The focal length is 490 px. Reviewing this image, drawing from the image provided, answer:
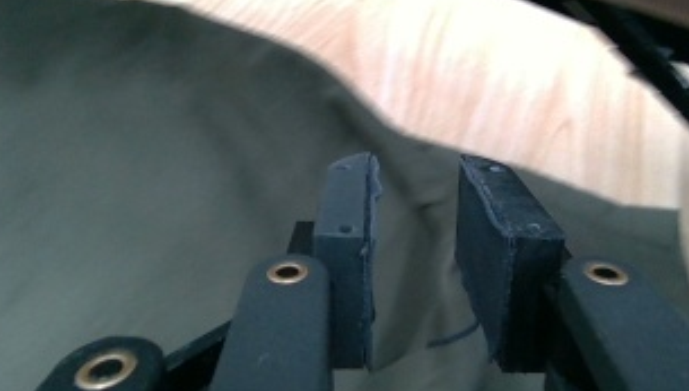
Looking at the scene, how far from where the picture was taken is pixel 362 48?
26.7 centimetres

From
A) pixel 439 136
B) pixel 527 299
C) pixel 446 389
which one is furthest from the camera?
pixel 439 136

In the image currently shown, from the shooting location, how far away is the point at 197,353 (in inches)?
2.67

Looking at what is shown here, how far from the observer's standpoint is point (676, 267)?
0.708 feet

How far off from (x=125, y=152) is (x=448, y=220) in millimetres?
139

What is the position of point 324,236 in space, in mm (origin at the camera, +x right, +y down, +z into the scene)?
(-3, 6, 79)

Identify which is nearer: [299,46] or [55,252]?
[55,252]

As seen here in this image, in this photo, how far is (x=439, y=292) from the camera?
193mm

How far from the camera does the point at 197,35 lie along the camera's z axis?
0.830 feet

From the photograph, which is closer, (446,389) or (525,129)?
(446,389)

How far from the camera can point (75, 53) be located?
0.765 feet

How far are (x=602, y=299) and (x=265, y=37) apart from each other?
23.2 centimetres

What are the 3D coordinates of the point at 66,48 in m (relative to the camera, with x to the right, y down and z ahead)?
(-0.130, -0.069, 0.234)

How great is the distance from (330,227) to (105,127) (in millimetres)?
169

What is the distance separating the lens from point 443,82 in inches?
10.28

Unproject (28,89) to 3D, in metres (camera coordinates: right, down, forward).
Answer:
(-0.136, -0.046, 0.217)

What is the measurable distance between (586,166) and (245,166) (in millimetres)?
168

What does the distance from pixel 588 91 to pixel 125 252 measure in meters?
0.253

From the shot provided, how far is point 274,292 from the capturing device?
0.228 feet

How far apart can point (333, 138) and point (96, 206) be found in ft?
0.332

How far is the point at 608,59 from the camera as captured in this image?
296 millimetres

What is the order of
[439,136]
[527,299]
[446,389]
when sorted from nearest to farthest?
1. [527,299]
2. [446,389]
3. [439,136]
